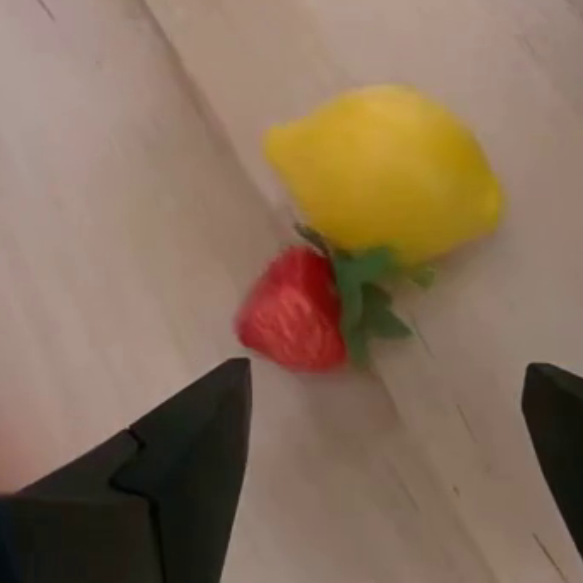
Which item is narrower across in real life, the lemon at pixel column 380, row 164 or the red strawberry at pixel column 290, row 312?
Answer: the red strawberry
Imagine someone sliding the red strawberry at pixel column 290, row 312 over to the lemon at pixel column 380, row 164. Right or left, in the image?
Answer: right
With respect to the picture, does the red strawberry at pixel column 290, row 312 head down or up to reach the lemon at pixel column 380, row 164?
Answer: up
